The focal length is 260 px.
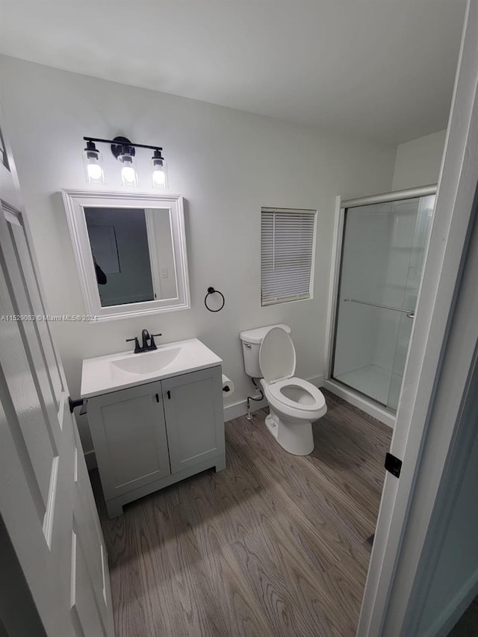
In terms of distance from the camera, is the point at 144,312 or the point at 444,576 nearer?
the point at 444,576

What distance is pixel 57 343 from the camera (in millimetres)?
1573

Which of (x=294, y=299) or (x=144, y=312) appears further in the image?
(x=294, y=299)

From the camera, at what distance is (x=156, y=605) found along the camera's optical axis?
1152 mm

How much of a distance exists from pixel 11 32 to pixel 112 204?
723 mm

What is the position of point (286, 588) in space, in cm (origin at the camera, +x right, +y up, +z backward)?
(22, -124, -119)

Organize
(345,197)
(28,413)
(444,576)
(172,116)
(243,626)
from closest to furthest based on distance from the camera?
(28,413), (444,576), (243,626), (172,116), (345,197)

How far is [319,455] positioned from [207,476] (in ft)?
2.71

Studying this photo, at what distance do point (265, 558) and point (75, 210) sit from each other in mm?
2098

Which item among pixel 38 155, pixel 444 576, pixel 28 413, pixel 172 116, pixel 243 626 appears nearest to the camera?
pixel 28 413

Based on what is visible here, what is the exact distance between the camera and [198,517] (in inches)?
59.5

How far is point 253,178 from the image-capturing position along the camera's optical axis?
194cm

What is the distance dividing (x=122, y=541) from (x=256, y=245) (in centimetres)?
207

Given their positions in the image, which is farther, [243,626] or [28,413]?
[243,626]

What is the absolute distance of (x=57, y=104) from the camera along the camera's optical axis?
1.35m

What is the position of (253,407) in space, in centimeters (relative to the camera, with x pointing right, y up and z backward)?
(14, -83, -242)

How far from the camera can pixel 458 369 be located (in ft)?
1.81

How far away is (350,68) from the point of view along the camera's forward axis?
4.58 feet

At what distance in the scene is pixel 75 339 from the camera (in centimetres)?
161

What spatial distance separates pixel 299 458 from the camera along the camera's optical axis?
1896 millimetres

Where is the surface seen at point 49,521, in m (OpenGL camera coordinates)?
(-0.35, -0.38, -0.48)

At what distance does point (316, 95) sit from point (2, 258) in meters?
1.97

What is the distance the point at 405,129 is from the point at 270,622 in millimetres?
3284
